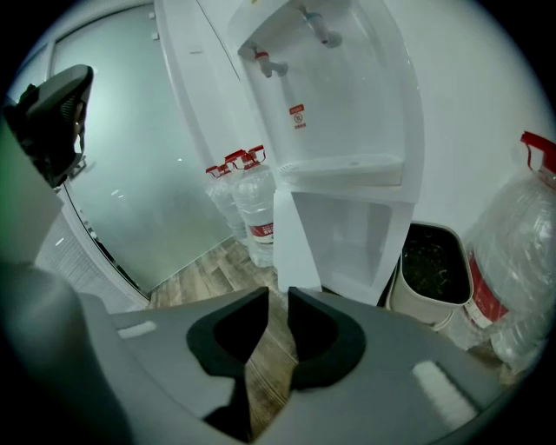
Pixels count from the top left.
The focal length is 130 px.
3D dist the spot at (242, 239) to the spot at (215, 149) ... 621 millimetres.
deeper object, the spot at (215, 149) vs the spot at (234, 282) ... The spot at (215, 149).
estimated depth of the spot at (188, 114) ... 588 millimetres.
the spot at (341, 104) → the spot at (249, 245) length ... 636 millimetres.
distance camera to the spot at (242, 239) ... 784 millimetres.
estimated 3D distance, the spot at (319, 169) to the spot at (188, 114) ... 941 millimetres.
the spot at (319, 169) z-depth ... 198 millimetres.
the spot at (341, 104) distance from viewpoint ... 151 millimetres.
